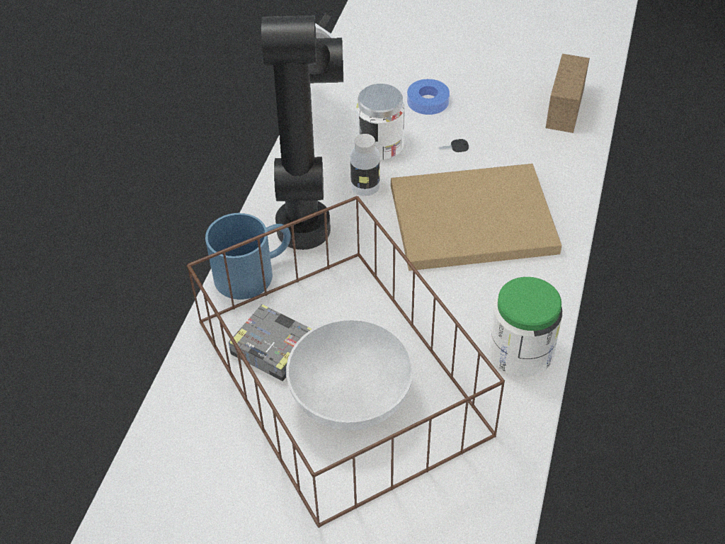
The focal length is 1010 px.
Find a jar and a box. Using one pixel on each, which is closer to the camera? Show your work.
Jar: at (525, 326), depth ≈ 124.2 cm
Box: at (567, 93), depth ≈ 159.3 cm
Comparison: 124.2 < 159.3
Closer: jar
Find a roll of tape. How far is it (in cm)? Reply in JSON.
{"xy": [427, 103], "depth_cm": 165.8}
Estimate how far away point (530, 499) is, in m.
1.21
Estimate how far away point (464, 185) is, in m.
1.53
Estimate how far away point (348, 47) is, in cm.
179.2
